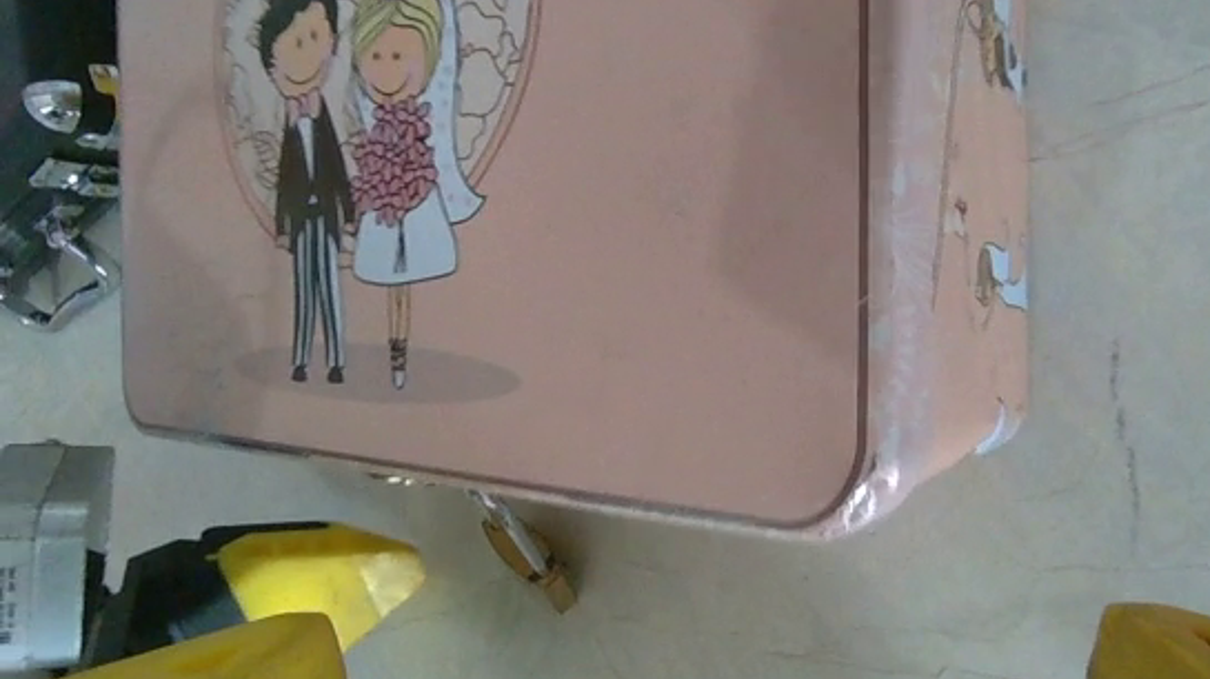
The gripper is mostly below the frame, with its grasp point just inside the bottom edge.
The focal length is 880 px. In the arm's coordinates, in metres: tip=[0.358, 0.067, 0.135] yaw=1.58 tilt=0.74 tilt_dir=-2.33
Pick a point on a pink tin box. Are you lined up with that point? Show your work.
Pink tin box: pixel (578, 127)
Going straight down, the gripper lands at: (1013, 494)
Gap right in the picture ≈ -0.052 m
Gap up in the picture ≈ 0.072 m
Picture right, in the arm's axes = (cos(yaw), sin(yaw)) = (cos(1.58), sin(1.58)) = (-0.009, 1.000)
Picture up, in the arm's axes = (-sin(yaw), cos(yaw)) = (-1.000, -0.009)
Move = gap right · picture right + gap up · picture up = -0.052 · (-0.009, 1.000) + 0.072 · (-1.000, -0.009) = (-0.072, -0.053) m
Goal = tip + move = (0.358, 0.067) + (-0.072, -0.053) = (0.286, 0.014) m
Distance to move = √((-0.072)² + (-0.053)²) = 0.089 m
Lined up (within 0.02 m)? 0.089 ≥ 0.02, so no
